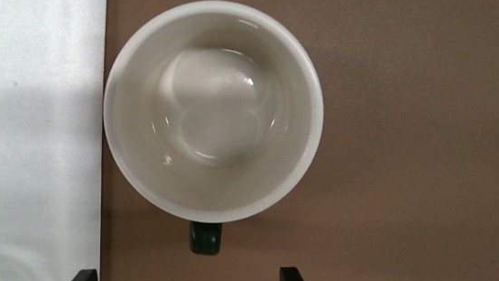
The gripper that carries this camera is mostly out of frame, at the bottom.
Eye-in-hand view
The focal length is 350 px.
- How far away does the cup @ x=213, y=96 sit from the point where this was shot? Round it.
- 23 cm.
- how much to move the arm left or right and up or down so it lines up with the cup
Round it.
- Right 1 cm; up 9 cm.
